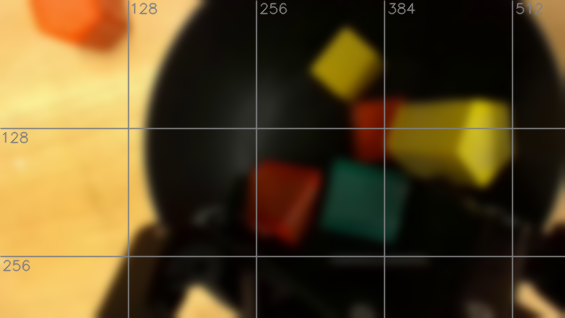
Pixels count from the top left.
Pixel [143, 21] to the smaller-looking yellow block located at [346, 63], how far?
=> 12.1 centimeters
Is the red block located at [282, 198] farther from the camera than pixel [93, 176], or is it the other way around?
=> pixel [93, 176]
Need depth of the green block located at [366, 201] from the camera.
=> 17.2 centimeters
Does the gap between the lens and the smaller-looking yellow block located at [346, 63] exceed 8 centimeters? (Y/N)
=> Y
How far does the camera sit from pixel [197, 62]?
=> 14.4 centimeters
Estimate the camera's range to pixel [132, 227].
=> 21.7 centimeters
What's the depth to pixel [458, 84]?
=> 16.3 centimeters
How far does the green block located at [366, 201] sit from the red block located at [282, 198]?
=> 4.5 centimeters
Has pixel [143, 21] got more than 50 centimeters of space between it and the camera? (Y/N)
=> N
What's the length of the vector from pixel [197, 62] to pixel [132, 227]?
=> 13.1 centimeters
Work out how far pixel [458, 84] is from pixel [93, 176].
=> 22.3 centimeters
